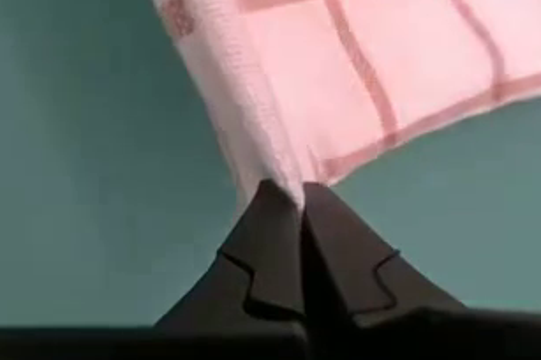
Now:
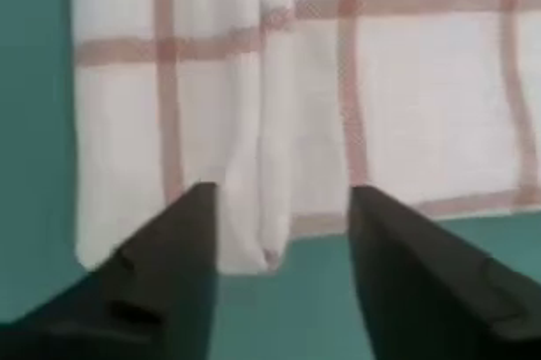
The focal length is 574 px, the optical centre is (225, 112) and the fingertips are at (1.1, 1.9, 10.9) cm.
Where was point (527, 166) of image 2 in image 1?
[496, 68]
